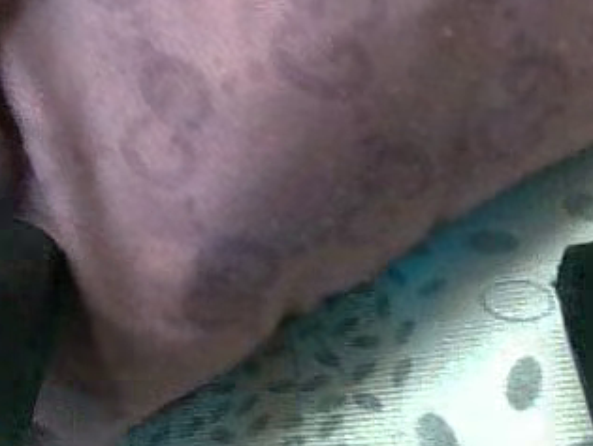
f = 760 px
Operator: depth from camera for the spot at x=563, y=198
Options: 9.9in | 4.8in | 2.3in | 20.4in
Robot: 4.8in
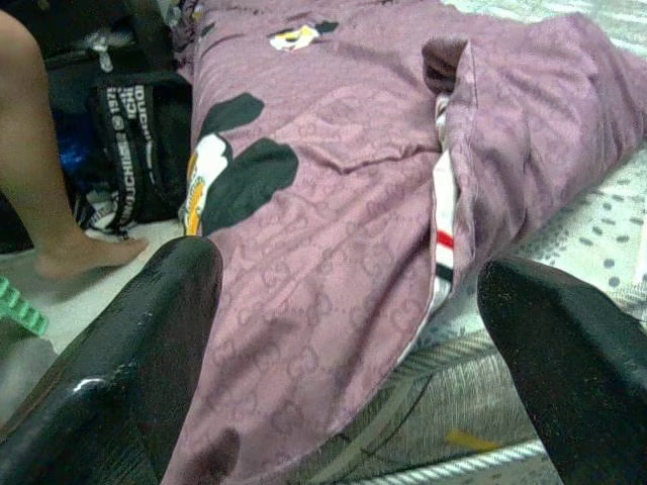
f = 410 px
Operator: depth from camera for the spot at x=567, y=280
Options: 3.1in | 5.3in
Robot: 3.1in
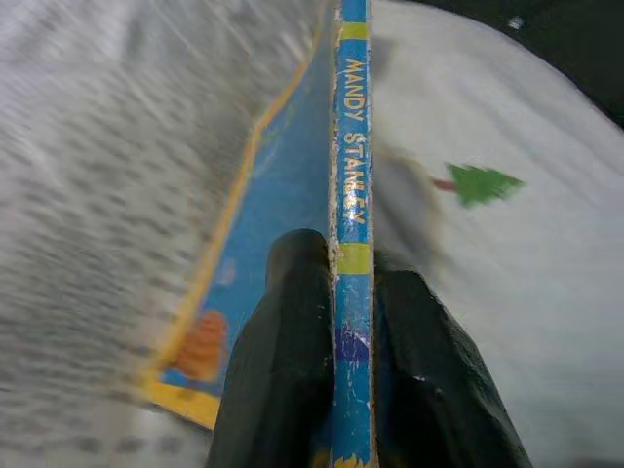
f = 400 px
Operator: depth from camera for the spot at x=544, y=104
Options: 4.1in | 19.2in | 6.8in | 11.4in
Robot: 11.4in
